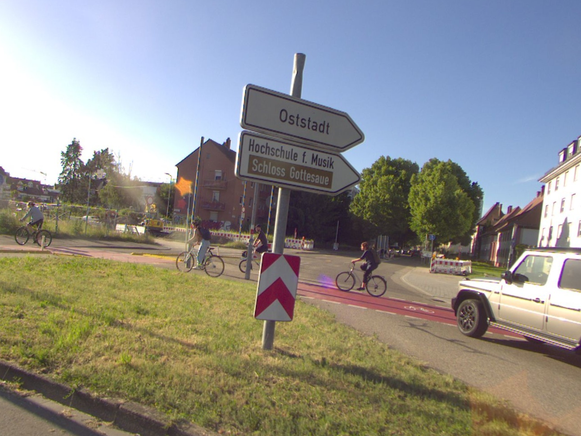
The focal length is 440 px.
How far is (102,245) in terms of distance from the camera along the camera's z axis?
22.0m

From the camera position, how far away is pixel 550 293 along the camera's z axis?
7.85 metres

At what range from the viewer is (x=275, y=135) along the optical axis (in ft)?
16.5

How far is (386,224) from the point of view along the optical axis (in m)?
75.4

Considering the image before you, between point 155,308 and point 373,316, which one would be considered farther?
point 373,316

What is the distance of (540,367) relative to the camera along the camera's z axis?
25.0 feet

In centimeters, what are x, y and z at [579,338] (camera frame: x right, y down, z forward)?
(449, 184, 750)

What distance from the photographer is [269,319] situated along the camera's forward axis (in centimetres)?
506

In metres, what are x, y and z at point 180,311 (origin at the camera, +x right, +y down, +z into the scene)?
(-1.77, 1.44, 6.92)

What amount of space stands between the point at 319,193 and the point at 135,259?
13.5 m

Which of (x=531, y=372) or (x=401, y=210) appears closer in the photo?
(x=531, y=372)

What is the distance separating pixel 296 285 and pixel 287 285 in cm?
12

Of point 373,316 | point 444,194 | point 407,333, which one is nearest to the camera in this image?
point 407,333

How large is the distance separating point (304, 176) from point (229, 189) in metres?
55.7

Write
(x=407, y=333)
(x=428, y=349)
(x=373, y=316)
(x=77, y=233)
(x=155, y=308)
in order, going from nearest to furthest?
(x=155, y=308) < (x=428, y=349) < (x=407, y=333) < (x=373, y=316) < (x=77, y=233)

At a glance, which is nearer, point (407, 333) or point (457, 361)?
point (457, 361)

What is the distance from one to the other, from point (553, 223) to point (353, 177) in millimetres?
55894

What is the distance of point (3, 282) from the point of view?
724 cm

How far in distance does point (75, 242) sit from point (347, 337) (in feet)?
60.7

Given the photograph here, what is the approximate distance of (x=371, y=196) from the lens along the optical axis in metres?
76.3

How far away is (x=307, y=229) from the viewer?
214ft

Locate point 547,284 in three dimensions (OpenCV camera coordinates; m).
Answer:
(4.36, 1.12, 8.16)

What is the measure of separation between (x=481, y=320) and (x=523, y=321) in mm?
934
